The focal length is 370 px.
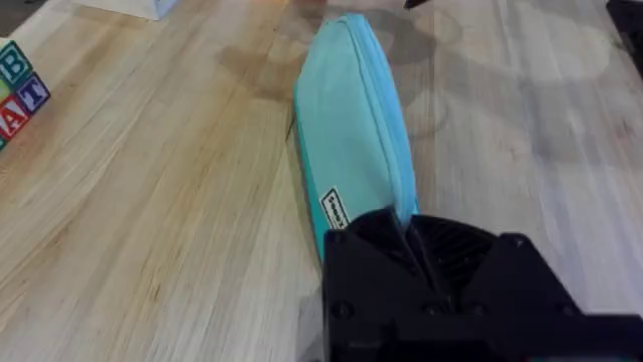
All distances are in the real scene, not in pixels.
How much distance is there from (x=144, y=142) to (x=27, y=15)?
24.8 cm

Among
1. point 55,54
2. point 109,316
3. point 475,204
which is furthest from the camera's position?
point 55,54

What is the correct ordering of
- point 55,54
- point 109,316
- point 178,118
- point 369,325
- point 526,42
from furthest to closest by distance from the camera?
point 526,42
point 55,54
point 178,118
point 109,316
point 369,325

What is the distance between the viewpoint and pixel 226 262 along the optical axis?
0.868 ft

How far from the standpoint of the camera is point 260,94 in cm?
36.3

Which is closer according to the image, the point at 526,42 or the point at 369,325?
the point at 369,325

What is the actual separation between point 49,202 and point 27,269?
2.14 inches

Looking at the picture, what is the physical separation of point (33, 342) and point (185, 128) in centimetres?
19.1

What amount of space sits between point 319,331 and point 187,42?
1.083 feet

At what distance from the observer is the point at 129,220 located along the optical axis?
0.279 metres

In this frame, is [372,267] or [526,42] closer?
[372,267]

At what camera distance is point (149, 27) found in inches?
16.14

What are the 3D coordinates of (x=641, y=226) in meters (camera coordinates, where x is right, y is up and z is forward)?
(0.269, -0.035, 0.305)

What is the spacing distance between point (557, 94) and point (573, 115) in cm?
3.1

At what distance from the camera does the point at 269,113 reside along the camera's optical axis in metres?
0.350

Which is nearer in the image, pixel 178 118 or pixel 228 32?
pixel 178 118

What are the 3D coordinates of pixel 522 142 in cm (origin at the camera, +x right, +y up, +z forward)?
(19.5, 4.1, 34.9)

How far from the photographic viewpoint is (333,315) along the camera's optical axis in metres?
0.105

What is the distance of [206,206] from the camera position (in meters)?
0.289

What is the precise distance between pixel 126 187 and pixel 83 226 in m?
0.041

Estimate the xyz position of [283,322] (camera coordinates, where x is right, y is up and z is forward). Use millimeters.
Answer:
(-23, -92, 245)

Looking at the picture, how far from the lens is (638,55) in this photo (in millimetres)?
438

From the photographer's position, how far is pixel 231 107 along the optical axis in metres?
0.351
